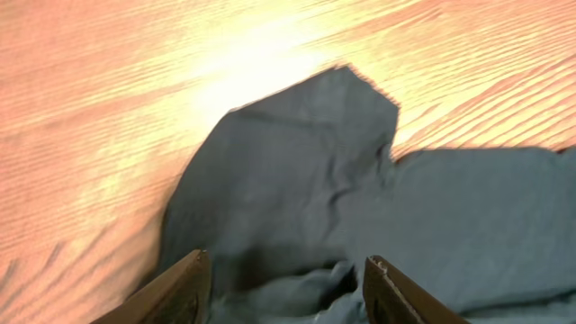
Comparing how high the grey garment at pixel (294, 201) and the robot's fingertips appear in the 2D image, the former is higher.
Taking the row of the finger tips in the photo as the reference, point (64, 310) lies below it.
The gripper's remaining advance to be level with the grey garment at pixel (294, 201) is 14.1 cm.
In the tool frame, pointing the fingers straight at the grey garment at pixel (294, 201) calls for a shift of 0.5 cm to the right and 6.8 cm down.
